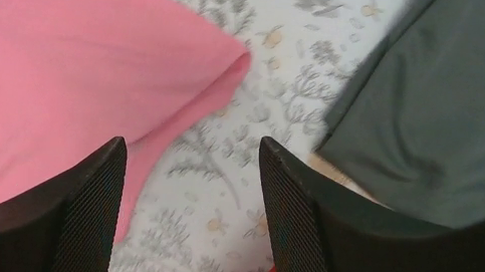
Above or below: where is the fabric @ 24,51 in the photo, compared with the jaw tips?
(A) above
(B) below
(A)
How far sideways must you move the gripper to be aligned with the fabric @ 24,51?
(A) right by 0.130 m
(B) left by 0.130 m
(B)
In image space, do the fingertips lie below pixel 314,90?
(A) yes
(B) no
(A)
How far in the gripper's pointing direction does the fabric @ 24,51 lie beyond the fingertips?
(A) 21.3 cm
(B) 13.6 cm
(B)
